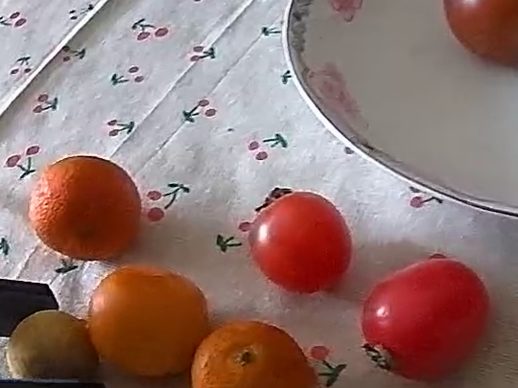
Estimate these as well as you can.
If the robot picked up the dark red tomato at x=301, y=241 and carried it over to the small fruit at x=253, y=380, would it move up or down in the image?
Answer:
down
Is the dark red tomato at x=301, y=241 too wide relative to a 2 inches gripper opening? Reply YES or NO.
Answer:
NO
